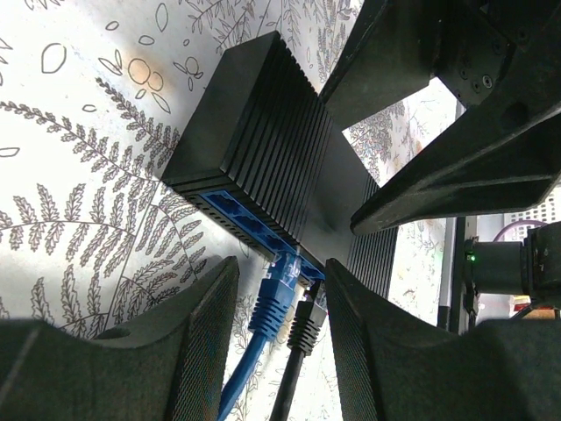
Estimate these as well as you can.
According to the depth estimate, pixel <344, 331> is 0.094 metres from the camera.
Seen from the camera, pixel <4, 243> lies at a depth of 0.093 metres.
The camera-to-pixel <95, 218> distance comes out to 0.111 metres.
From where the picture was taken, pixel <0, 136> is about 0.093 metres away.
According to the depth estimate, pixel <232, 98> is 0.132 metres from the camera.
